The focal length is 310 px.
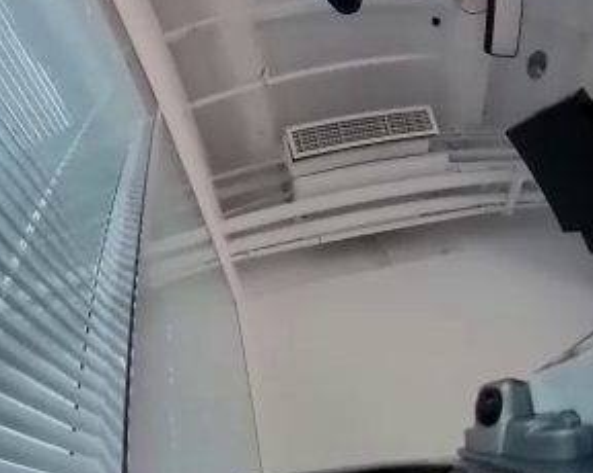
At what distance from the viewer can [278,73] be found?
1.939 m

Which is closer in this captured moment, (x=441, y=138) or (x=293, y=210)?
(x=293, y=210)

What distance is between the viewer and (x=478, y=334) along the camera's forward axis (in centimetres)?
182.9

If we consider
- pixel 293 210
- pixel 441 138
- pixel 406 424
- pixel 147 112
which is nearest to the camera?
pixel 147 112

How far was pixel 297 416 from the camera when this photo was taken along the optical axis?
1360mm

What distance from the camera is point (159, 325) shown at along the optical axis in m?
0.453

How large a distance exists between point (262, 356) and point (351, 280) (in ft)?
2.623

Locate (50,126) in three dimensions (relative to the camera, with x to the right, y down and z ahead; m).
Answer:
(-0.271, -0.152, 0.303)

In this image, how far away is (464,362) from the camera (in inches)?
66.08

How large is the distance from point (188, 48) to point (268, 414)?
6.674 feet

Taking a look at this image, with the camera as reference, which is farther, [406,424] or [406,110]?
[406,110]

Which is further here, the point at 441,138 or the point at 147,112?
the point at 441,138

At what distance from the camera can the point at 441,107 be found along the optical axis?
2363 mm

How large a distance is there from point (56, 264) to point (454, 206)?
2.337 metres

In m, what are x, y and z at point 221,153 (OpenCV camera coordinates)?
(-0.463, -0.555, 2.055)

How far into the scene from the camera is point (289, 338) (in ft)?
5.606

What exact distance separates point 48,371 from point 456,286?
7.552ft

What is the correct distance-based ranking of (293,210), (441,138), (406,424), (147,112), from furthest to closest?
(441,138), (293,210), (406,424), (147,112)

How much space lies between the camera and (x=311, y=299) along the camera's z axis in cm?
194.6

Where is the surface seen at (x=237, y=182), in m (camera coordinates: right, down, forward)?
(-0.363, -0.358, 2.048)

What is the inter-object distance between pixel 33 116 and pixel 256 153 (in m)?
1.915

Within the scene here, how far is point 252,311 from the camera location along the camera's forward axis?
183.1 cm

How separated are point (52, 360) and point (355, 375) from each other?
1.606 metres
